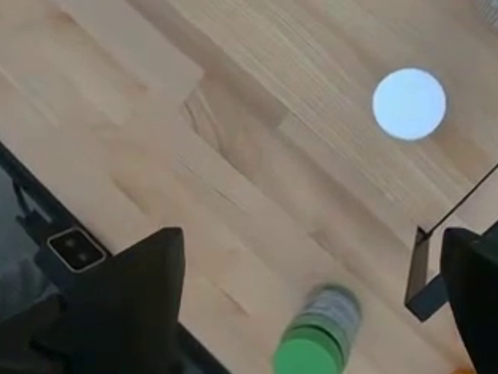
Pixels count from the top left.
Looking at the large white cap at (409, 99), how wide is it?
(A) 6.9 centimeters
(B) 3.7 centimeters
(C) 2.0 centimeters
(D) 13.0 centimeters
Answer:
B
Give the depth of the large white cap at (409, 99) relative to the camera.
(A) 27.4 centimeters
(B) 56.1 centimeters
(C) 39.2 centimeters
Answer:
A
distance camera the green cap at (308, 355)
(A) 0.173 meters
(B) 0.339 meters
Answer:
B
